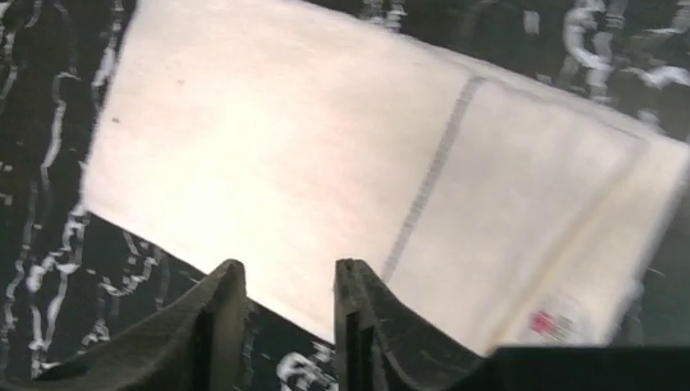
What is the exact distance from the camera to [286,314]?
30.7 cm

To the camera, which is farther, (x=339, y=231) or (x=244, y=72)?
(x=244, y=72)

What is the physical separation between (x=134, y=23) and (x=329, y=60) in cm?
14.2

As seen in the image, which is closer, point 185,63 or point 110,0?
point 185,63

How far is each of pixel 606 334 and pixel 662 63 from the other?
120mm

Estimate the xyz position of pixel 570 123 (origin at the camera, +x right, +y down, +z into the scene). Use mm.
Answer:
(99, -32, 250)

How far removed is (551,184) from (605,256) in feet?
0.129

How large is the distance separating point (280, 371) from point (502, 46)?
0.209 meters

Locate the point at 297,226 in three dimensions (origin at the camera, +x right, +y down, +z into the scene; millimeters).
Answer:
(-26, 17, 294)

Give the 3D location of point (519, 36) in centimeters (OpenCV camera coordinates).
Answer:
(8.1, -7.4, 26.4)

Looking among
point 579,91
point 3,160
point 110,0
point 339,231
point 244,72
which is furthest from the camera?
point 3,160

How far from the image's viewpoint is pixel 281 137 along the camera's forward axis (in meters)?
0.297

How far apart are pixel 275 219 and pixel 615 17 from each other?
0.188 m

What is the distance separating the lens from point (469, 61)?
0.272m

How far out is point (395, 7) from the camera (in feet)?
0.943

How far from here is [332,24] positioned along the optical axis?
29.6 cm

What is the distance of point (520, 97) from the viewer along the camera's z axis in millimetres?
252

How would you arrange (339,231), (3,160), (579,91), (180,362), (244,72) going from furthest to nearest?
(3,160), (244,72), (339,231), (579,91), (180,362)

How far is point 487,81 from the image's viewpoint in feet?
0.851

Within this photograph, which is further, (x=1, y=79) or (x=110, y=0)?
(x=1, y=79)

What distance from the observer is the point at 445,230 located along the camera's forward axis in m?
0.270

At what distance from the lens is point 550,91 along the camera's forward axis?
259 millimetres

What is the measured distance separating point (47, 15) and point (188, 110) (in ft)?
0.500
